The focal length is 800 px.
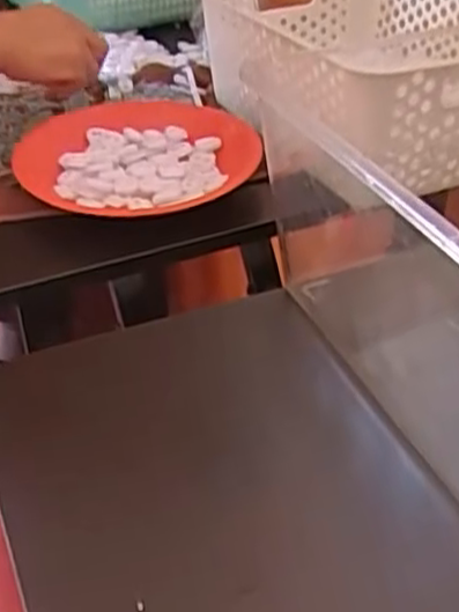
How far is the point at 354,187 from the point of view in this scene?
61.7 centimetres

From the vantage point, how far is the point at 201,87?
82.1 centimetres

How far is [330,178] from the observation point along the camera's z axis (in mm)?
606

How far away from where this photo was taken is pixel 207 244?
59.3cm

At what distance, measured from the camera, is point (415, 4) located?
2.633 feet

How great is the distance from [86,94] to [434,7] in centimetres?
34.8

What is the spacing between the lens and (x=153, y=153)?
0.664m

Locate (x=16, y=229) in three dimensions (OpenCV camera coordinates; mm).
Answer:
(-161, -57, 605)

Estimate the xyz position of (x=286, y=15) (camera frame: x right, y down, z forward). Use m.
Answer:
(0.057, -0.294, 0.828)

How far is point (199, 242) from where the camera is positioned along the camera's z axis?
588 millimetres

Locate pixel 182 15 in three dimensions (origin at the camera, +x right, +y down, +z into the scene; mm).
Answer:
(-60, -365, 1026)

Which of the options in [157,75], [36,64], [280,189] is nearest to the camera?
[280,189]

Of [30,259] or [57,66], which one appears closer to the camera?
[30,259]

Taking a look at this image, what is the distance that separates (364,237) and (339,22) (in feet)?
1.120

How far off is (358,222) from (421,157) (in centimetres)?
6.7

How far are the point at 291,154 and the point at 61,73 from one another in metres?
0.210

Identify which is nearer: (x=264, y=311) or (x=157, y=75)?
(x=264, y=311)

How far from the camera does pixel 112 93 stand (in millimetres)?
814

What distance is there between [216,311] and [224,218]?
110mm

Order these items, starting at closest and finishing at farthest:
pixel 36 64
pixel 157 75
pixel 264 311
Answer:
pixel 264 311
pixel 36 64
pixel 157 75

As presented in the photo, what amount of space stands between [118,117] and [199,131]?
0.236 feet

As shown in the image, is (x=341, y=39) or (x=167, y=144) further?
(x=341, y=39)

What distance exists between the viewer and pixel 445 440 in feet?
1.320
